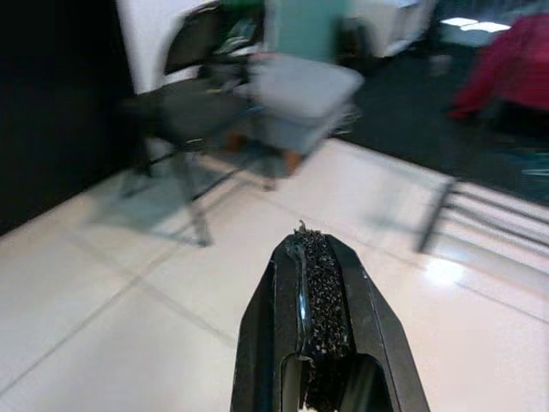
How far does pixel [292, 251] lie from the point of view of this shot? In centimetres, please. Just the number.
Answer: 8.6
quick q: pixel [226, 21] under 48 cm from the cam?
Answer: no
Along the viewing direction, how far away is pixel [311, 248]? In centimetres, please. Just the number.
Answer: 8.6
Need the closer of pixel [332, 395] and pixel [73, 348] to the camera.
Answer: pixel [332, 395]
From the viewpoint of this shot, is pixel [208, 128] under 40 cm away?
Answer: no
